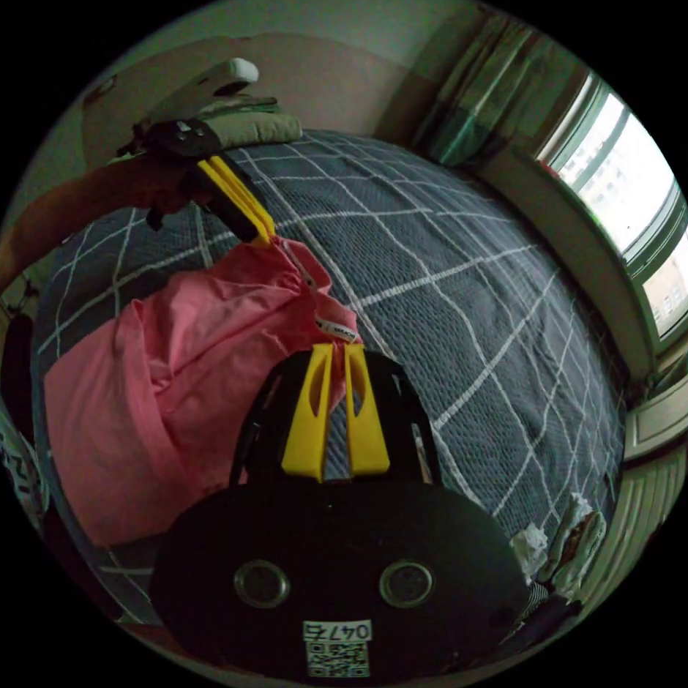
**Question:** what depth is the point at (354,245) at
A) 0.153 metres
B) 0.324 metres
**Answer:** B

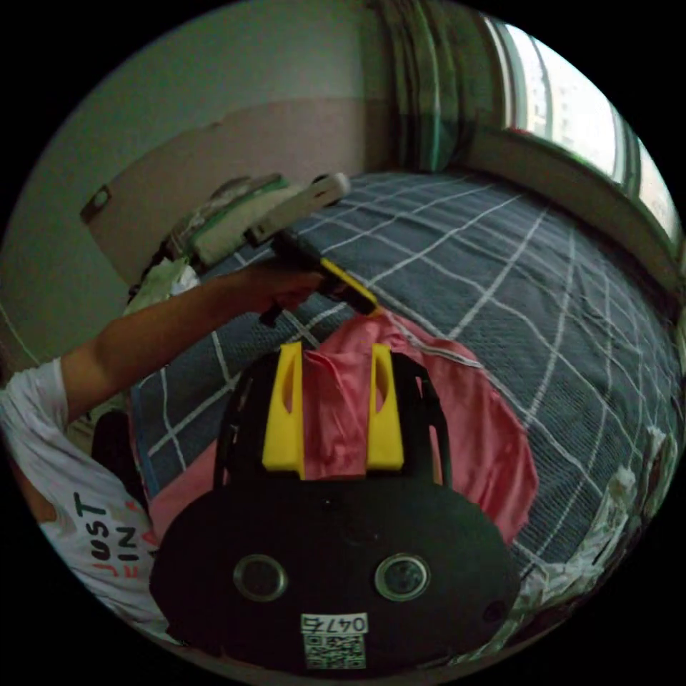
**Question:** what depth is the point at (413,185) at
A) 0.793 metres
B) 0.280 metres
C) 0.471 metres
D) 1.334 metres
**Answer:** A

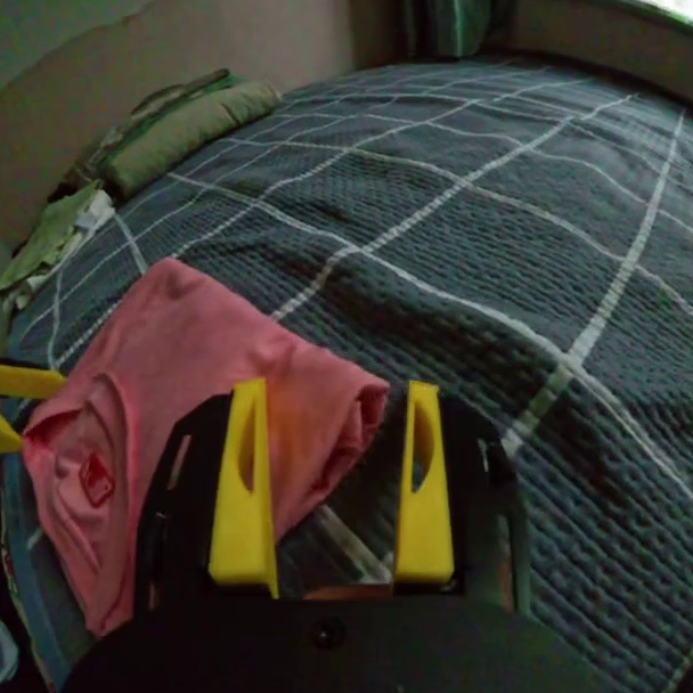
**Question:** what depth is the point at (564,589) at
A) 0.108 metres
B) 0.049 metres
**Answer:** A

